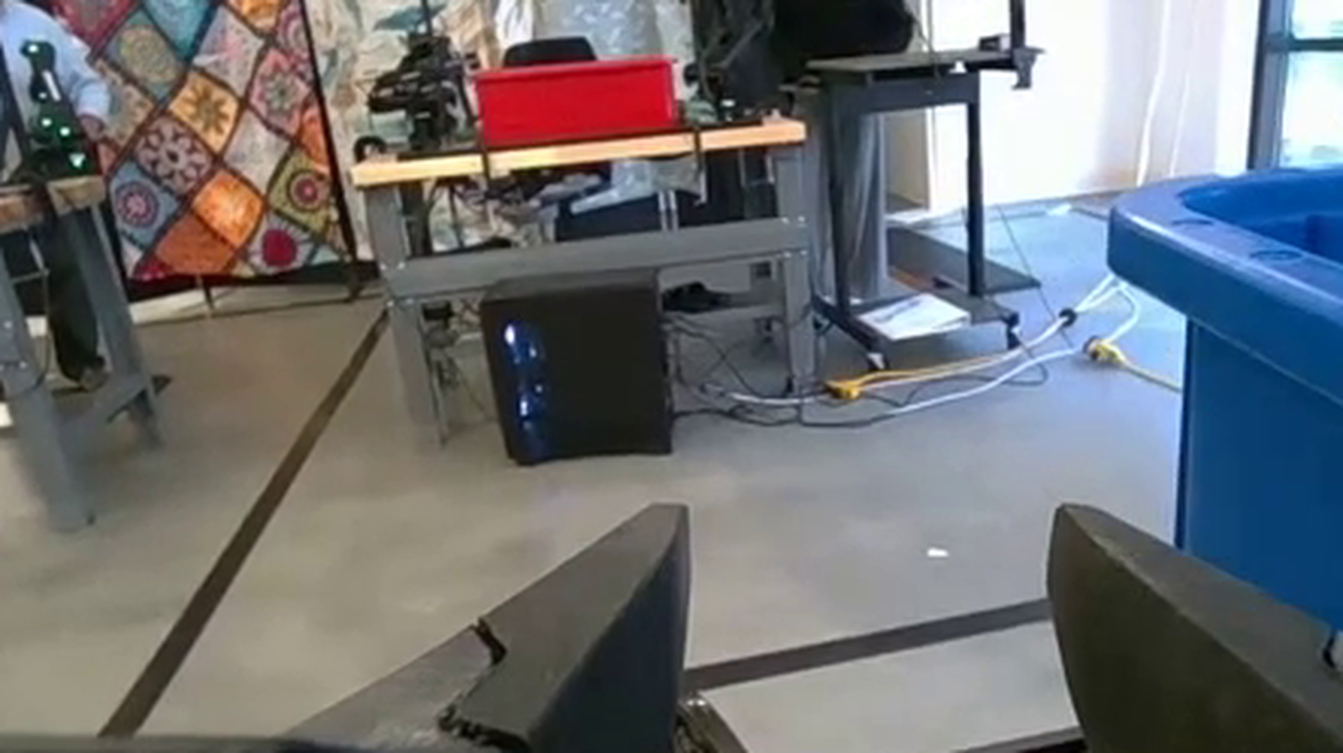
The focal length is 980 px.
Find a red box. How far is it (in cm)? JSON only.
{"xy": [588, 101], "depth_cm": 267.7}
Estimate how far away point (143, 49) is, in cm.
458.5
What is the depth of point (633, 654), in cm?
8.0
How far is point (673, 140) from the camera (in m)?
2.72
